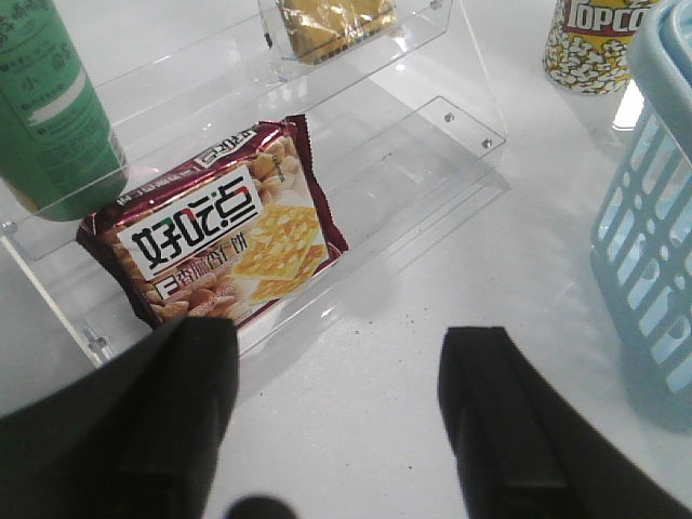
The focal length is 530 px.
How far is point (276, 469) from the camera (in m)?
0.33
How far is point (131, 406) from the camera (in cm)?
8.2
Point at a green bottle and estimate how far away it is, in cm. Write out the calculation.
Pixel: (61, 156)
Edge pixels: (63, 24), (63, 220)
Apparent size = 220 - 24 = 196 px
True size ≈ 10.3 cm
Depth = focal length * true size / apparent size = 530 * 10.3 / 196 = 27.9 cm
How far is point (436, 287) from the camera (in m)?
0.40
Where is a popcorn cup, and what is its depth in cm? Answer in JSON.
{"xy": [591, 31], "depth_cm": 47.5}
